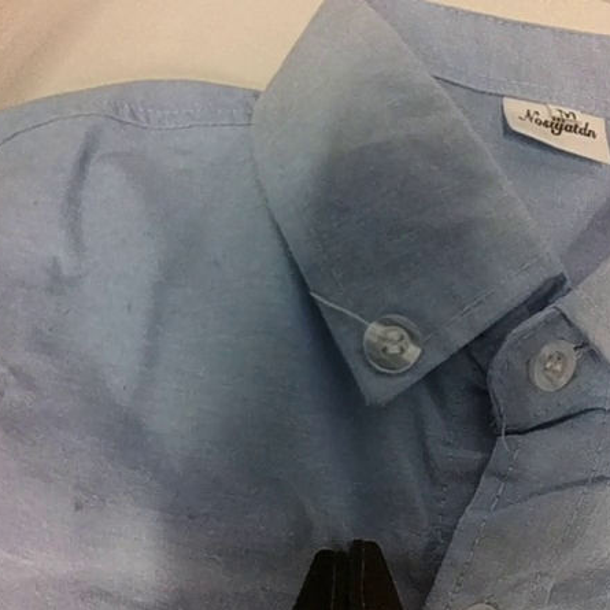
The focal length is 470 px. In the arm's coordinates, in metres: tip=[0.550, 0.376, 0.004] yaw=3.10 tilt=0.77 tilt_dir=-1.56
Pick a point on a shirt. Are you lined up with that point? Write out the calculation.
Shirt: pixel (121, 343)
Going straight down, the gripper lands at: (340, 570)
Offset right in the picture ≈ -0.052 m
Offset up in the picture ≈ 0.051 m
Picture right, in the arm's axes = (cos(yaw), sin(yaw)) = (cos(3.10), sin(3.10)) = (-0.999, 0.042)
Picture up, in the arm's axes = (-sin(yaw), cos(yaw)) = (-0.042, -0.999)
Move = offset right × picture right + offset up × picture up = -0.052 × (-0.999, 0.042) + 0.051 × (-0.042, -0.999) = (0.050, -0.053) m
New position = tip + move = (0.550, 0.376) + (0.050, -0.053) = (0.600, 0.323) m
Distance to move = √(0.050² + (-0.053)²) = 0.073 m
Lined up (within 0.02 m)? 0.073 ≥ 0.02, so no
